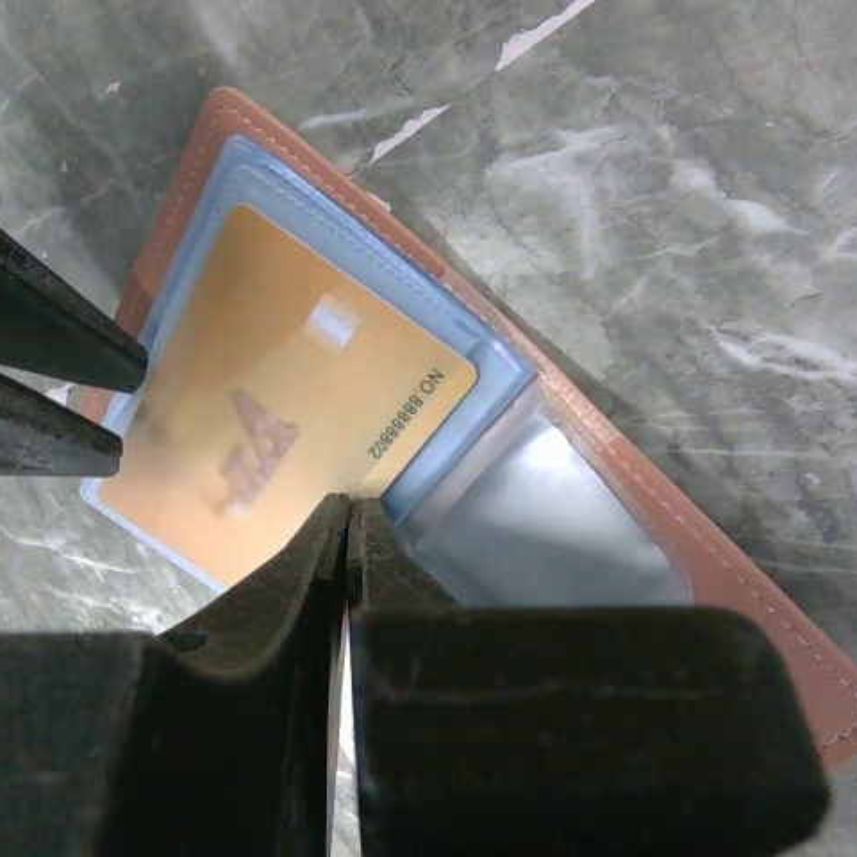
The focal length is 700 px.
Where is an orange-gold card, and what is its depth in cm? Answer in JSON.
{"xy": [297, 391], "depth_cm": 14.0}
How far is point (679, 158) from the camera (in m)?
0.107
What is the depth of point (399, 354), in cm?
12.9
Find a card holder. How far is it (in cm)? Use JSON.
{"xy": [852, 722], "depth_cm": 11.7}
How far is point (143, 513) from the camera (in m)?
0.168
